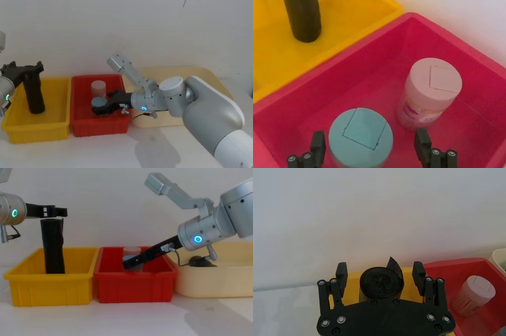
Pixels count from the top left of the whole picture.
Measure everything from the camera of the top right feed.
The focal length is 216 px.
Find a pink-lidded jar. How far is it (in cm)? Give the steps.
Pixel: (429, 93)
Endpoints: (404, 87), (452, 102)
Apparent size = √((452 - 404)² + (102 - 87)²) = 50 px
Real size ≈ 4.7 cm
Depth = focal length · real size / apparent size = 216 · 4.7 / 50 = 20.3 cm
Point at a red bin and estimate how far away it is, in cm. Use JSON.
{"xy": [491, 93], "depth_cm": 25.3}
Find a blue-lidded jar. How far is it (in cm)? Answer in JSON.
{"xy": [361, 140], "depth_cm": 16.6}
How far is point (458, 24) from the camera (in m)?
0.294
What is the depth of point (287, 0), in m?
0.283
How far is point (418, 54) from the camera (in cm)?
31.0
